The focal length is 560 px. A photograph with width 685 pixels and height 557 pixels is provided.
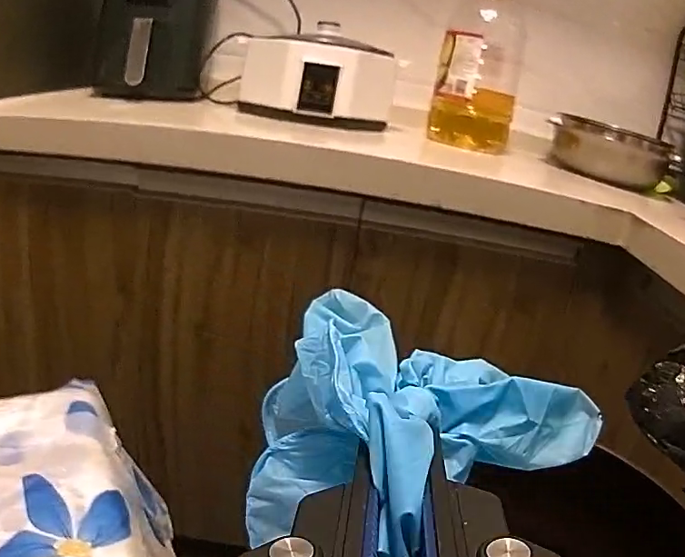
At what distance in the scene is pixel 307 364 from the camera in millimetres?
130

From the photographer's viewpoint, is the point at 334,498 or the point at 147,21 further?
the point at 147,21

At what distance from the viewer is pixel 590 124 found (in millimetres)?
955

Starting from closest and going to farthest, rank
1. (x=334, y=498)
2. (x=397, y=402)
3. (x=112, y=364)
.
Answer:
(x=334, y=498) → (x=397, y=402) → (x=112, y=364)

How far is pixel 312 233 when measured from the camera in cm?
68.7

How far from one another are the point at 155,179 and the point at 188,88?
1.225ft

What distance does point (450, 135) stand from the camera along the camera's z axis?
964mm

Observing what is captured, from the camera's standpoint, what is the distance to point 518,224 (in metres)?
0.675

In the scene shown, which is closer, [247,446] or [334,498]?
[334,498]

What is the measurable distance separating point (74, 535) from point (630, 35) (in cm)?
134.4

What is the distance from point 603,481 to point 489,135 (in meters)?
0.785

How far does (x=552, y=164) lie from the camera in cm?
102.2

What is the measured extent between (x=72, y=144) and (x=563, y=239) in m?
0.646

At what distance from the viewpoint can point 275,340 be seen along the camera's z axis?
737 mm

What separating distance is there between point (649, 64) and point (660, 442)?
4.210 ft

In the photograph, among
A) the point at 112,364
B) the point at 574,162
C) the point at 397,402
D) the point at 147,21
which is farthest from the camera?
the point at 574,162

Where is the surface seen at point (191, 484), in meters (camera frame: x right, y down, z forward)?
(-0.254, 0.332, 0.841)

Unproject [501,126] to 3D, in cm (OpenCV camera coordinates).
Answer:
(28.3, -28.0, 95.6)

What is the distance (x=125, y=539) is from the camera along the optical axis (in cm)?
27.4

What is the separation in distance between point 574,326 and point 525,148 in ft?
1.790

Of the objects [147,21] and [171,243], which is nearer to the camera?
[171,243]

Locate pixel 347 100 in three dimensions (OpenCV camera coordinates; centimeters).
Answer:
(0.4, -28.4, 85.3)

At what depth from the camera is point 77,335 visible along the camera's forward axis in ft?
2.447
